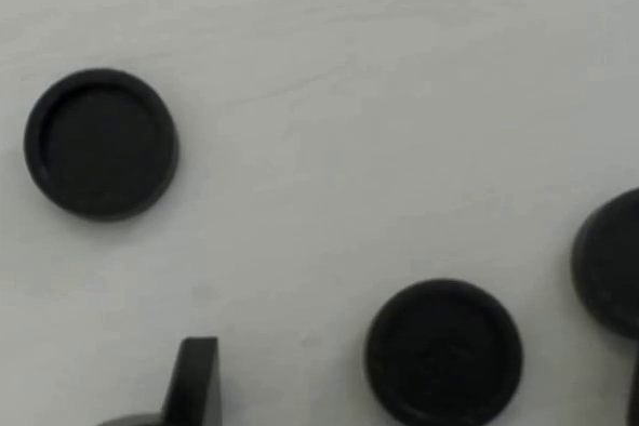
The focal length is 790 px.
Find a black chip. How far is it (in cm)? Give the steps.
Pixel: (101, 146)
Opposite edges: (24, 144), (177, 144)
Span in pixels = 177 − 24 = 153 px
Physical span ≈ 3.1 cm
Distance from the camera = focal length × physical span ÷ span in pixels = 790 × 3.1 ÷ 153 = 16.0 cm
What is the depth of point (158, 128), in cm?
16.2
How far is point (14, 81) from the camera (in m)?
0.17
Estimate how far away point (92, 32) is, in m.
0.17
